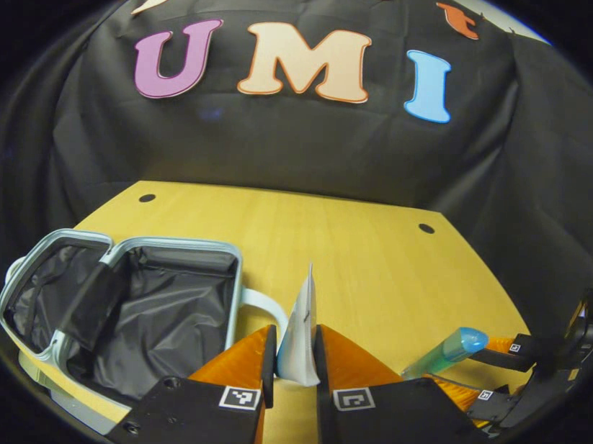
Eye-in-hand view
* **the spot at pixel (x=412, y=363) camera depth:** 240 mm
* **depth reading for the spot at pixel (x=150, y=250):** 326 mm
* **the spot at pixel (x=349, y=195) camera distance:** 707 mm
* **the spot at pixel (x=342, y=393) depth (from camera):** 57 mm
